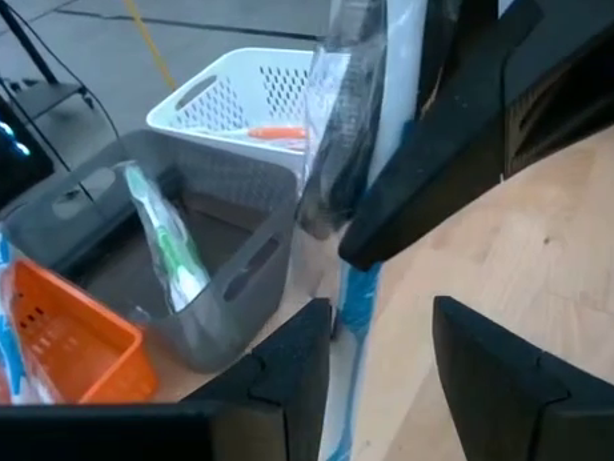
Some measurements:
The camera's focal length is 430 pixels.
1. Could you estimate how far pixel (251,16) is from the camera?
Somewhere near 330.2 centimeters.
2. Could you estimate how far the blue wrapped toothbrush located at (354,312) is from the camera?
Somewhere near 9.3 centimeters.
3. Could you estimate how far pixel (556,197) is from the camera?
Somewhere near 33.7 centimeters.
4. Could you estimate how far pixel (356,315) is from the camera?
Somewhere near 9.4 centimeters.
